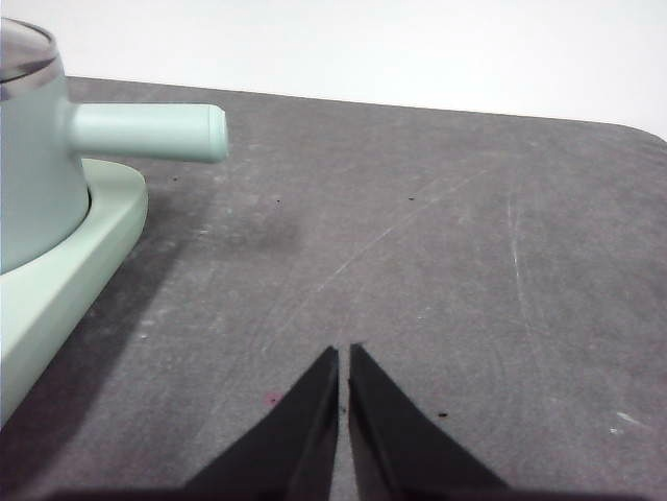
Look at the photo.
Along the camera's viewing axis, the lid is 8.8 in out.
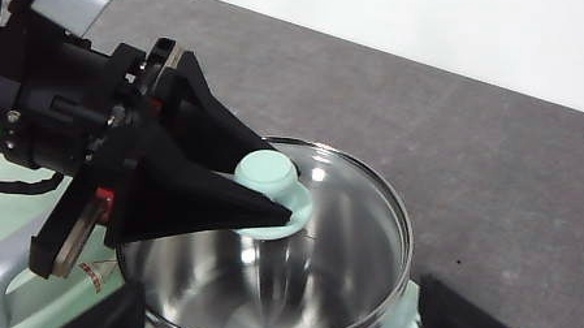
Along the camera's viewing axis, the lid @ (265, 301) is 14.3 in out.
